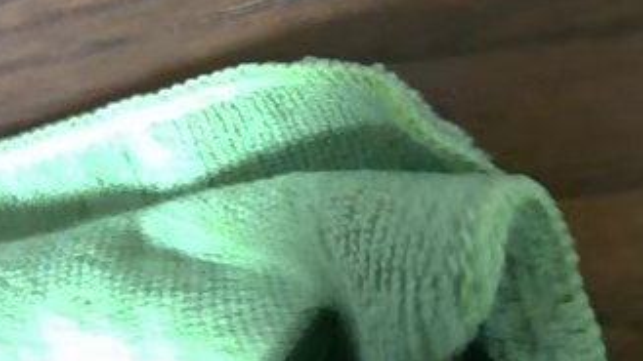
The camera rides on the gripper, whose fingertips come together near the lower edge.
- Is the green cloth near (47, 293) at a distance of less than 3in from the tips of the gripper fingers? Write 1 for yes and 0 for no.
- 1
